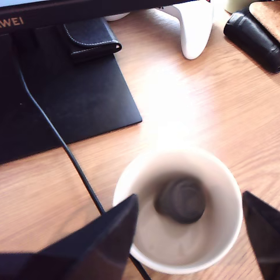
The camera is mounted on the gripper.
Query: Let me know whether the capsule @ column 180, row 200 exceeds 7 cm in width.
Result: No
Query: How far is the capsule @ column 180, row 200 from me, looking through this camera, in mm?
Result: 213
